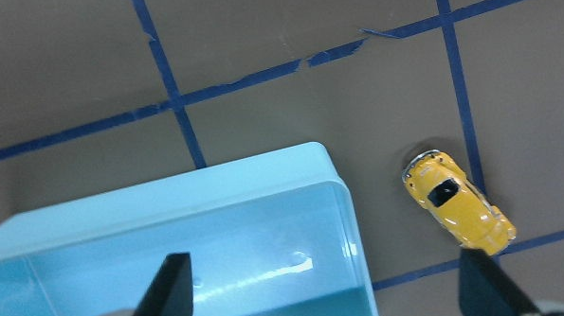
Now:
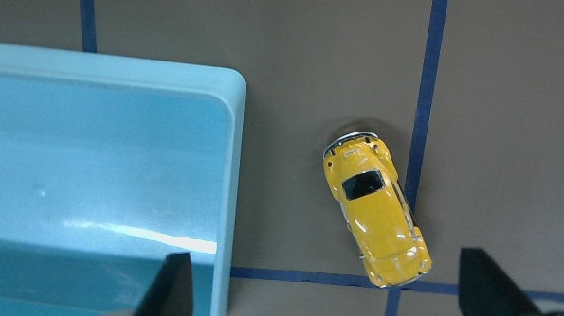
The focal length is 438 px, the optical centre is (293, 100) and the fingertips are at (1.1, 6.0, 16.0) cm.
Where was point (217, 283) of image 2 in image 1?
[374, 305]
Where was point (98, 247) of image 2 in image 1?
[254, 308]
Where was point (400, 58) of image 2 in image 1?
[435, 87]
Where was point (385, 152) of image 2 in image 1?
[449, 161]
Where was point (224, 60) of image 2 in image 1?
[302, 136]
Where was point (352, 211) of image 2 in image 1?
[442, 213]
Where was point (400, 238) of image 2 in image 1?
[485, 220]
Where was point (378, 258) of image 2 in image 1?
[474, 241]
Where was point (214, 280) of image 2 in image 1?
[372, 304]
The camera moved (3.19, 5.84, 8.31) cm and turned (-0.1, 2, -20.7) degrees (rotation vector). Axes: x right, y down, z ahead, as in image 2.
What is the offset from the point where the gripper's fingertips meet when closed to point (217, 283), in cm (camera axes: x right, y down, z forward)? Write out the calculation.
In image 1: (374, 305)
Lens distortion: small
Without the rotation = (374, 305) rotated by (0.1, -2, 20.7) degrees = (281, 316)
Shift in x = 281 − 217 = 64 px
Pixels from centre = 281 − 293 = -12 px
Depth = (focal length × move right − pixels from centre × move ahead) ÷ shift = (438 × 3.19 − (-12) × 8.31) ÷ 64 = (1397.22 − (-99.72)) ÷ 64 = 1496.94 ÷ 64 = 23.4 cm
Right of the camera = (x − centre x) × depth ÷ focal length = (217 − 293) × 23.4 ÷ 438 = -4.1 cm
Down from the camera = (y − centre y) × depth ÷ focal length = (283 − 100) × 23.4 ÷ 438 = 9.8 cm
Offset = (right, down, depth) − fingertips = (-4.1, 9.8, 23.4) − (1.1, 6.0, 16.0) = (-5.2, 3.8, 7.4) cm
Would closing now pinch that exact spot? no
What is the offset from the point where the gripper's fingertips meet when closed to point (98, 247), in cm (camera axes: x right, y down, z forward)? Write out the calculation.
In image 1: (254, 308)
Lens distortion: small
Without the rotation = (254, 308) rotated by (0.1, -2, 20.7) degrees = (167, 278)
Shift in x = 167 − 98 = 69 px
Pixels from centre = 167 − 293 = -126 px
Depth = (focal length × move right − pixels from centre × move ahead) ÷ shift = (438 × 3.19 − (-126) × 8.31) ÷ 69 = (1397.22 − (-1047.06)) ÷ 69 = 2444.28 ÷ 69 = 35.4 cm
Right of the camera = (x − centre x) × depth ÷ focal length = (98 − 293) × 35.4 ÷ 438 = -15.8 cm
Down from the camera = (y − centre y) × depth ÷ focal length = (247 − 100) × 35.4 ÷ 438 = 11.9 cm
Offset = (right, down, depth) − fingertips = (-15.8, 11.9, 35.4) − (1.1, 6.0, 16.0) = (-16.9, 5.9, 19.4) cm
Would closing now pinch that exact spot? no
